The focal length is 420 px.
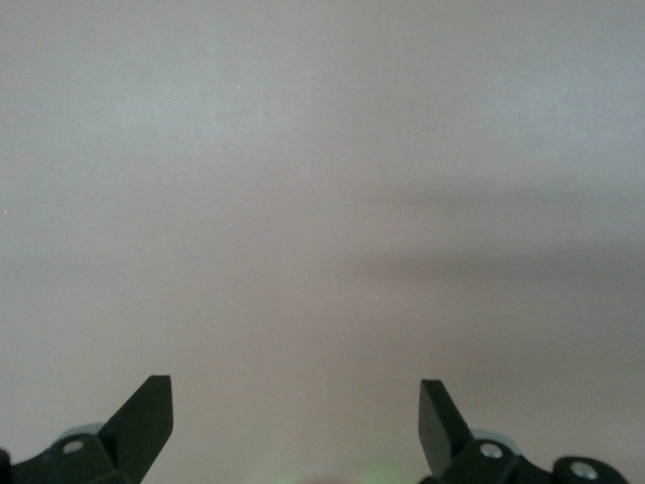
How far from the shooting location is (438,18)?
0.530m

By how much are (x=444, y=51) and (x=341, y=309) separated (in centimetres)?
37.7

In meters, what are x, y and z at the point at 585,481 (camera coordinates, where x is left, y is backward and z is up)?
(-0.058, -0.092, -0.053)

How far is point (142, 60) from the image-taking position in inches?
21.73

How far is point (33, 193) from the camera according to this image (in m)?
0.596

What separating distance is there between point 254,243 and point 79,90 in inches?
12.25

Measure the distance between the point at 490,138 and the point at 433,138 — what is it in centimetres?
7.5

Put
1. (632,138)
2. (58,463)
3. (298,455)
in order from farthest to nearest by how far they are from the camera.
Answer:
(298,455), (632,138), (58,463)

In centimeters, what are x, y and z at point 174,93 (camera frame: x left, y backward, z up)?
(19.8, -56.0, 19.8)

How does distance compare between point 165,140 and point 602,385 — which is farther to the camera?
point 602,385

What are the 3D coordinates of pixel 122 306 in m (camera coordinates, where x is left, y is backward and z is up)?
(0.302, -0.630, -0.097)

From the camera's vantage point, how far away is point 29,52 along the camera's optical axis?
1.818 feet

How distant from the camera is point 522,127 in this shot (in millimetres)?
556

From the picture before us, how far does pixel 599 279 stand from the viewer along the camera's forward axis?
59.8 centimetres

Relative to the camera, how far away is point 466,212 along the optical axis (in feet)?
1.913

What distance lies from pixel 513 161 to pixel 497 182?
0.034m

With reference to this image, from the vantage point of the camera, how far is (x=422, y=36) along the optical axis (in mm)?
535

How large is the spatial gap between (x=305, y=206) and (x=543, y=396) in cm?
46.6

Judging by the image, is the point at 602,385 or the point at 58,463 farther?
the point at 602,385

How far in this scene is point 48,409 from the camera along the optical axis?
26.49 inches

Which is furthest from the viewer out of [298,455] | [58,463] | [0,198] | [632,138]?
[298,455]

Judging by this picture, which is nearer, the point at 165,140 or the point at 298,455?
the point at 165,140

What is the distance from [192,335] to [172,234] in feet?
0.517
